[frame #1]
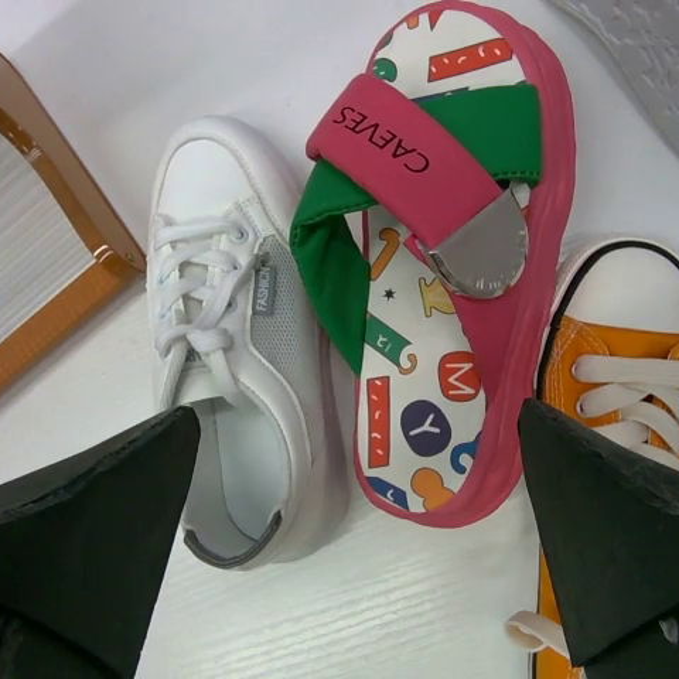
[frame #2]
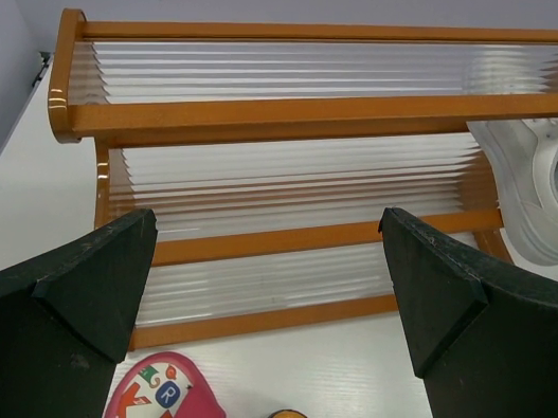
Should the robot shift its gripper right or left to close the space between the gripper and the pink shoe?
Left

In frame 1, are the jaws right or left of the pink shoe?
Left

